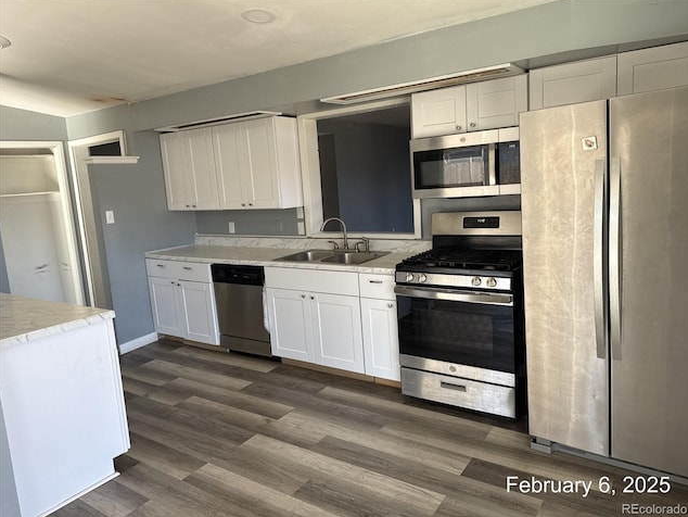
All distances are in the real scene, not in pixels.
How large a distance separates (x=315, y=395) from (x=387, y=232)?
1421 millimetres

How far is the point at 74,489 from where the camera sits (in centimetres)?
238

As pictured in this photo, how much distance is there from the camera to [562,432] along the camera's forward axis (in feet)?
7.90

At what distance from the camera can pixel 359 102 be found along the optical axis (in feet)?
12.1

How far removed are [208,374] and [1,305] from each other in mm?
1581

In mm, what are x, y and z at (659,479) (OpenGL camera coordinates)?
(1445, -1012, -2202)

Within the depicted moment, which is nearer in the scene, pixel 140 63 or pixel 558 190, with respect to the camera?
pixel 558 190

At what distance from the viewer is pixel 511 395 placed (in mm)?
2742

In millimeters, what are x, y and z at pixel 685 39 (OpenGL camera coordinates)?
(1660, 1064, -2332)

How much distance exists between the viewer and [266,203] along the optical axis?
4.19 meters

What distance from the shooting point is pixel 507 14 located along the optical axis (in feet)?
8.64

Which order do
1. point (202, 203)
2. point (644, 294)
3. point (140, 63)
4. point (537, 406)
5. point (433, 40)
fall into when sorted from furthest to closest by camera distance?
point (202, 203) → point (140, 63) → point (433, 40) → point (537, 406) → point (644, 294)

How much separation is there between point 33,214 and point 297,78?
383cm

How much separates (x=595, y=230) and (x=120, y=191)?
13.3 ft

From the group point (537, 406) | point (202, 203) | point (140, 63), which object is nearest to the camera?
point (537, 406)

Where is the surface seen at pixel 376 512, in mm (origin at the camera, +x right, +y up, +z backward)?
(142, -1125, -2135)

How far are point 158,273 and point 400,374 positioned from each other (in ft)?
8.68

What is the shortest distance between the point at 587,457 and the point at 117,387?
2.44 meters

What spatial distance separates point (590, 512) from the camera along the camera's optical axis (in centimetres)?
204

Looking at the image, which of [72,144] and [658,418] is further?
[72,144]

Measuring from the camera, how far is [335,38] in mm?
3069

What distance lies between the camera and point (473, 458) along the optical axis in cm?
249

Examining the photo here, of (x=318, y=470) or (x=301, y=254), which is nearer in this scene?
(x=318, y=470)
